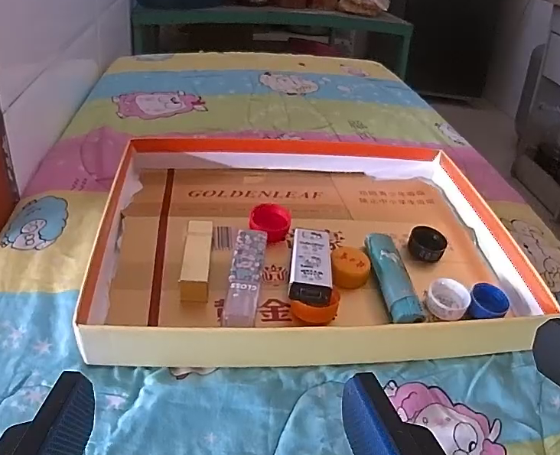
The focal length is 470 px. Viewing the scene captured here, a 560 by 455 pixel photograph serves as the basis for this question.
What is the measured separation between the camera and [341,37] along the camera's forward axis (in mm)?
2316

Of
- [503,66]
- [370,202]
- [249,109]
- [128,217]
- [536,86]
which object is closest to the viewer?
[128,217]

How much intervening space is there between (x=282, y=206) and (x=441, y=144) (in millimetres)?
290

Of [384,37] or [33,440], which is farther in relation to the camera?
[384,37]

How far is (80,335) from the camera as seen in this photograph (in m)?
0.223

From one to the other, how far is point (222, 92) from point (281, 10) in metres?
0.758

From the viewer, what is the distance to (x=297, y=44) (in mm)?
1938

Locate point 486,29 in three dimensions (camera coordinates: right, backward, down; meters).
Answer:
(1.138, -2.229, -1.071)

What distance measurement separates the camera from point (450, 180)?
16.85 inches

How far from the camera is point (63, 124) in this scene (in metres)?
0.519

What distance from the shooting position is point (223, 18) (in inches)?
47.57

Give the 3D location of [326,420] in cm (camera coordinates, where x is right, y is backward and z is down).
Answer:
(2.6, -22.9, 9.9)

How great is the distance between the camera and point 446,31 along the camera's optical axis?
220.7 centimetres

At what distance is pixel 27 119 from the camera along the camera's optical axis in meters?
0.398

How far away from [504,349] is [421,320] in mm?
61

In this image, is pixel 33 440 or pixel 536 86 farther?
pixel 536 86

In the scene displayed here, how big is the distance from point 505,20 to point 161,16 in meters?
1.974

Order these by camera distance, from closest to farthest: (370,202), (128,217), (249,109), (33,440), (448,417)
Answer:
(33,440), (448,417), (128,217), (370,202), (249,109)

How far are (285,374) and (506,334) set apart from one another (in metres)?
0.141

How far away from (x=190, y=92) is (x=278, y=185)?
0.272m

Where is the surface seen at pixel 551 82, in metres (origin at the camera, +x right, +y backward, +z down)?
(1.016, -1.481, -0.538)

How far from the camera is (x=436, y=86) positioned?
237.8cm

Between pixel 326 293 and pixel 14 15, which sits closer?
pixel 326 293
